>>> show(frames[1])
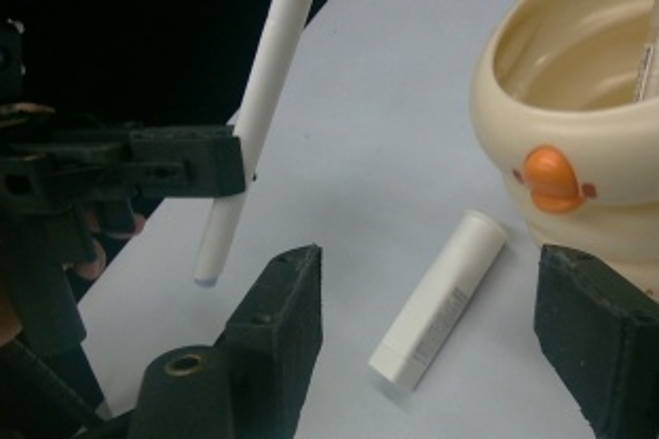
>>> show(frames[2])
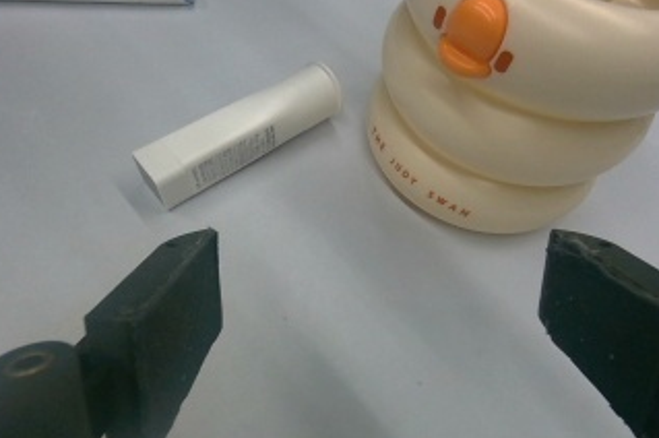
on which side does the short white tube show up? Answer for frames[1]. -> right
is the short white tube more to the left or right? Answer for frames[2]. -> left
